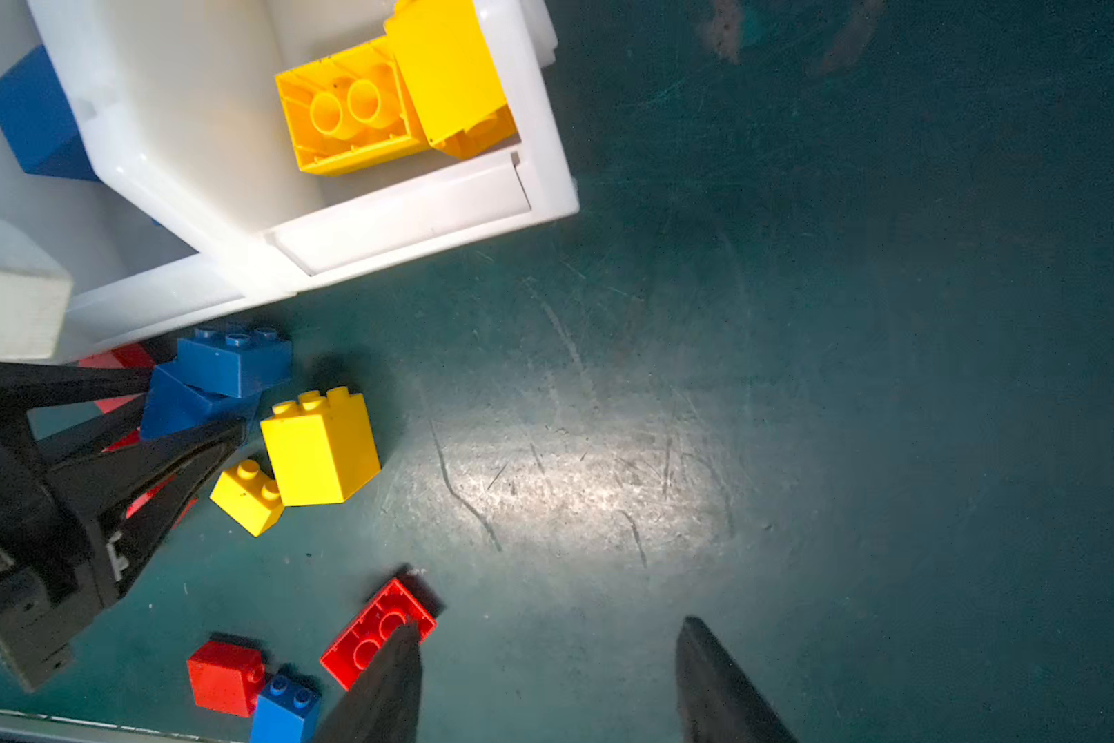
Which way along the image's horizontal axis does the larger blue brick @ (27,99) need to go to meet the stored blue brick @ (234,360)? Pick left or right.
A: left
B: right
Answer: B
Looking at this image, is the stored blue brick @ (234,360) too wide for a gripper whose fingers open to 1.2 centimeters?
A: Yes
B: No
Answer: A
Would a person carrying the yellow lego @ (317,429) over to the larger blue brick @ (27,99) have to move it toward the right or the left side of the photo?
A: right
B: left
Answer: B
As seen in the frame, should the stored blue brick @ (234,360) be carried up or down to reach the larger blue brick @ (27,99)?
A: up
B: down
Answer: A
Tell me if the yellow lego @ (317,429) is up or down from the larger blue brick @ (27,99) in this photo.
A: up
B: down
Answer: B
